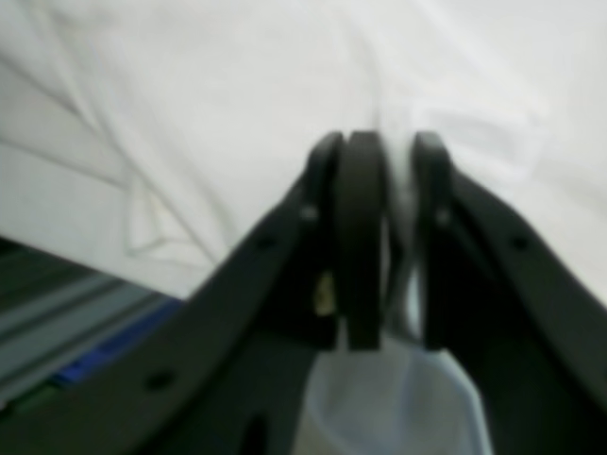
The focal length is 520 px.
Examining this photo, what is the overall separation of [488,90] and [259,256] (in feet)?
0.305

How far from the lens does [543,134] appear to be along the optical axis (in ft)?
0.455

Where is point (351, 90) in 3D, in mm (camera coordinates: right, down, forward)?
(15, -41, 152)

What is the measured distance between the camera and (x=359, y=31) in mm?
149

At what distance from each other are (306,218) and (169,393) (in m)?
0.040

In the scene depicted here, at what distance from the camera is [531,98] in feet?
0.456

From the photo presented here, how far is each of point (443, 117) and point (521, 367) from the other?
91 mm

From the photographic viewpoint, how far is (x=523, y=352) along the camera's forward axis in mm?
67

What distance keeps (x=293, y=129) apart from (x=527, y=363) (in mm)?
110

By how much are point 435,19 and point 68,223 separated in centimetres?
17.0

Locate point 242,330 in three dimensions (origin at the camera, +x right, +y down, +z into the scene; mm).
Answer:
(-7, 13, 70)

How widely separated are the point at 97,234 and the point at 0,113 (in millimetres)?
61

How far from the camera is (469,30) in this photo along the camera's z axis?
0.143 metres

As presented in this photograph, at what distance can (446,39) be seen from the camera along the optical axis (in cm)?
14.3

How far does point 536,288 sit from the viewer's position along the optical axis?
0.226ft

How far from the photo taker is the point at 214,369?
2.52 inches

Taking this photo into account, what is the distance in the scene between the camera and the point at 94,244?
0.229 meters

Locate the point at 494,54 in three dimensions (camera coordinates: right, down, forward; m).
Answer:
(0.055, -0.050, 0.141)
